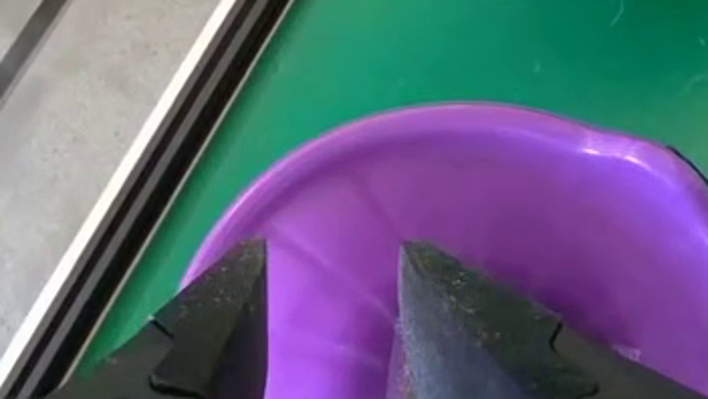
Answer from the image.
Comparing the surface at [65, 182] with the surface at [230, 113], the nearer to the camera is the surface at [230, 113].
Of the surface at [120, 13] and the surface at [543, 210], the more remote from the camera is the surface at [120, 13].
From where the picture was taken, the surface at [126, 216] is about 14in away.
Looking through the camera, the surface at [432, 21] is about 14in away.
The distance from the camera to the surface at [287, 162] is 8in.
